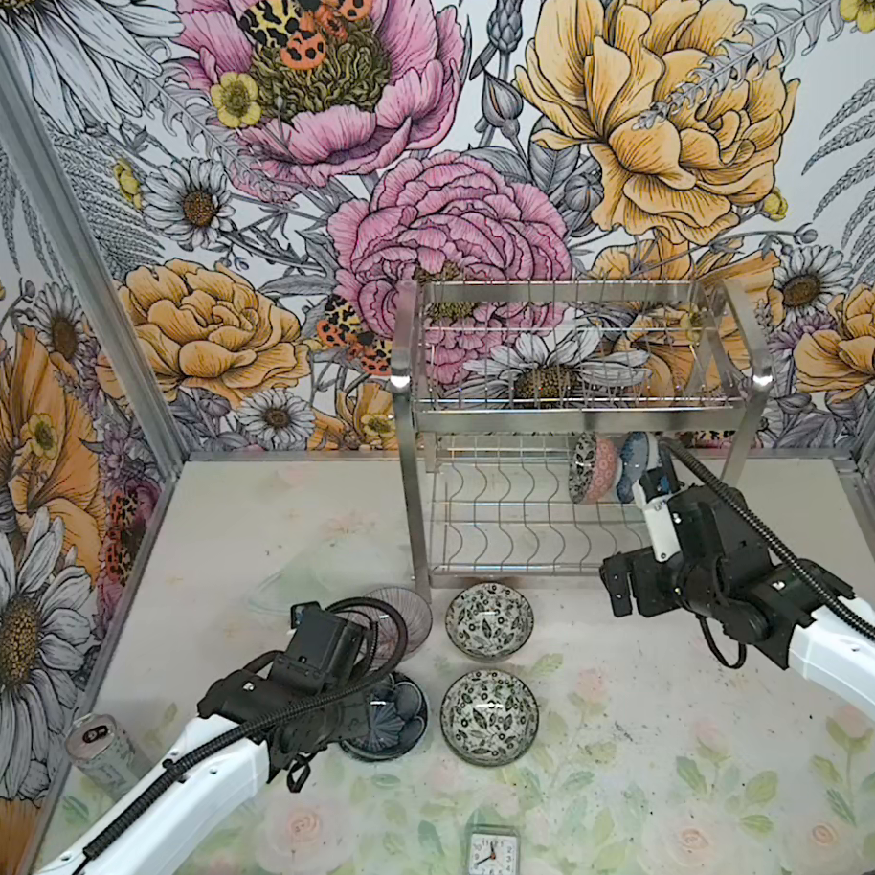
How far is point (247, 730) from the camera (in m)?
0.538
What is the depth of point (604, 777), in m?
0.888
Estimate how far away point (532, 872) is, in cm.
81.7
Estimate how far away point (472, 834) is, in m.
0.826
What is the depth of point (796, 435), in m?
1.266
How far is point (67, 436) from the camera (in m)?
0.954
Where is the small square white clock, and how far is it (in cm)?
(494, 848), 81.3 cm
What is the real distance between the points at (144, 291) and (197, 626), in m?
0.476
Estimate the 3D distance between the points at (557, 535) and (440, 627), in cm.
24.0
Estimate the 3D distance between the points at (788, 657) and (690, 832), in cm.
37.4
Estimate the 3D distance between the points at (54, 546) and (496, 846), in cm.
66.3
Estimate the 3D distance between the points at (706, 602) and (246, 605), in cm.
66.0
